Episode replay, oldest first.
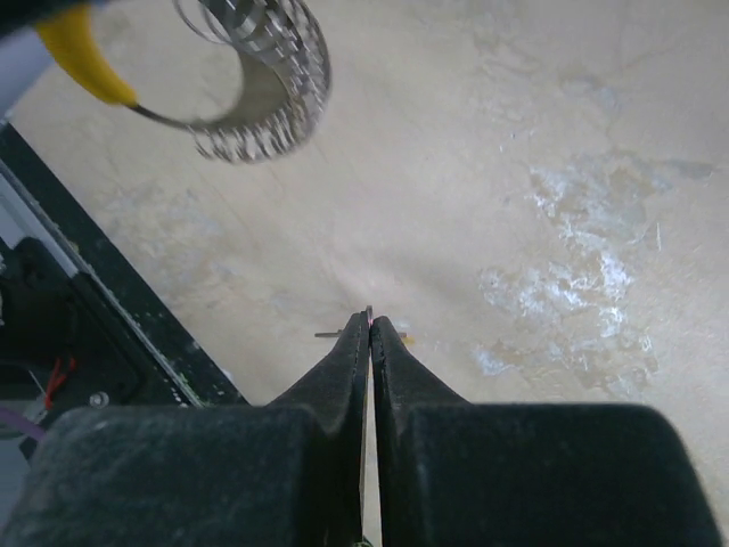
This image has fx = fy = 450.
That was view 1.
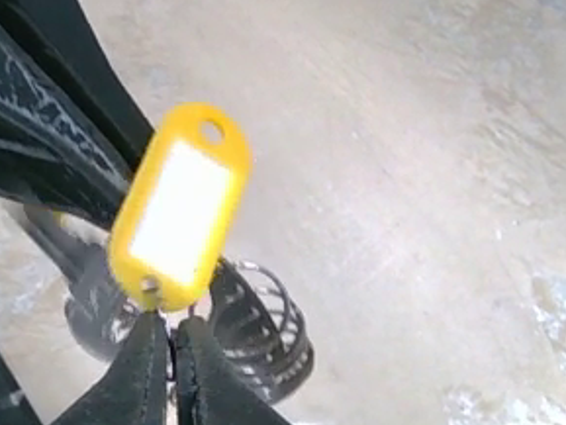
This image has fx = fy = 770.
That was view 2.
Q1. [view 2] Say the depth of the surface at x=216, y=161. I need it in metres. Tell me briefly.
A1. Approximately 0.159 metres.

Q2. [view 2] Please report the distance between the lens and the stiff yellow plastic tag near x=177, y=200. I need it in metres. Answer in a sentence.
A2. I'd estimate 0.151 metres.

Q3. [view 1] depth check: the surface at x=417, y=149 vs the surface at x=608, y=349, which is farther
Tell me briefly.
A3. Farther: the surface at x=417, y=149

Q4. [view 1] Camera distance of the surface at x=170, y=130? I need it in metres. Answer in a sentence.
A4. Its depth is about 0.421 metres.

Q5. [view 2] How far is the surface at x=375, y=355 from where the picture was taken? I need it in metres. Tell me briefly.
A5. Around 0.420 metres.

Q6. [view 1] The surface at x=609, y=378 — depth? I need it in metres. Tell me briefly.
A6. 0.281 metres, roughly.

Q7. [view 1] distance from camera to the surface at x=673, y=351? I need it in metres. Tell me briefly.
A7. 0.276 metres or so.

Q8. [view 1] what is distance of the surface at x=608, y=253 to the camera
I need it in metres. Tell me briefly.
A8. Estimated at 0.299 metres.

